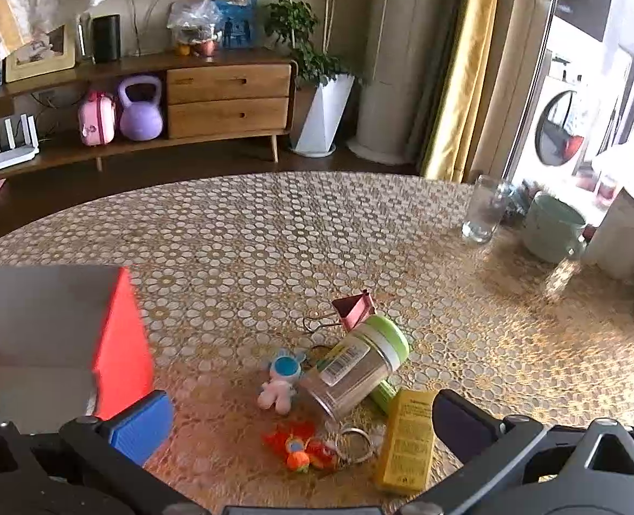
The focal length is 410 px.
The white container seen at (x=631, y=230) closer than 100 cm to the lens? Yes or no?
Yes
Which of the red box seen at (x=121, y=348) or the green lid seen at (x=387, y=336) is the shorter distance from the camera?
red box
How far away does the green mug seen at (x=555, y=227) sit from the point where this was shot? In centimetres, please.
48.8
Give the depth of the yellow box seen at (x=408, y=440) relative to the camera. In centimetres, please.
24.6
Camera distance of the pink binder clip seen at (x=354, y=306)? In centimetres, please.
32.9
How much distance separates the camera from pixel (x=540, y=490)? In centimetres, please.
5.5
